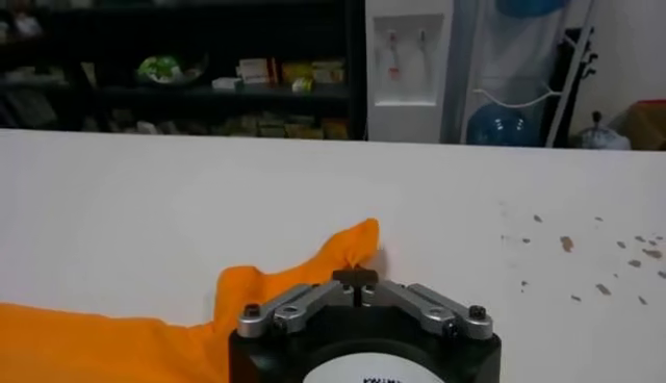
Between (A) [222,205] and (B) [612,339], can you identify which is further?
(A) [222,205]

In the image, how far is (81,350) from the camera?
22.0 cm

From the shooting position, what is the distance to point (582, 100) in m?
1.502

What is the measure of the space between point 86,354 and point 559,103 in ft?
4.900

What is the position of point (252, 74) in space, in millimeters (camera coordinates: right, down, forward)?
(-409, -584, 1665)

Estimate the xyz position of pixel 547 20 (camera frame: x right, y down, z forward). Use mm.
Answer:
(847, -701, 1369)

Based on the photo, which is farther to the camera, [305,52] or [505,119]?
[305,52]

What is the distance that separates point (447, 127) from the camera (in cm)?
155.6

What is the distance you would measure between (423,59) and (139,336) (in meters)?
1.254

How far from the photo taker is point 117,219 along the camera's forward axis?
0.334 meters

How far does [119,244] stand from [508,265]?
32.3cm

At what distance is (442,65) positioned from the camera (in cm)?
123.8

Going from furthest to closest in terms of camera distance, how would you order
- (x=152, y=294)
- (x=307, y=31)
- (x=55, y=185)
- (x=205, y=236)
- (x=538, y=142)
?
1. (x=307, y=31)
2. (x=538, y=142)
3. (x=55, y=185)
4. (x=205, y=236)
5. (x=152, y=294)

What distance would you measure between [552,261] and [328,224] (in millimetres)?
175

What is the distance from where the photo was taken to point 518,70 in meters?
1.492

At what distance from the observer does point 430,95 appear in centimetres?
131.4

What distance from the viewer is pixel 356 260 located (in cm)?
26.0

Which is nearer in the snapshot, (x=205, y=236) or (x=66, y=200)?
(x=205, y=236)

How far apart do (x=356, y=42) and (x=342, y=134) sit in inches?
18.85

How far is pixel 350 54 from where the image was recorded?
1389mm

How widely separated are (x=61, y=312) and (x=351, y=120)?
4.503ft

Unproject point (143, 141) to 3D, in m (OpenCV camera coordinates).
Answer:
(-0.269, -0.075, 0.476)

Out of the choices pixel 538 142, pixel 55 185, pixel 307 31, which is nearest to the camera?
pixel 55 185
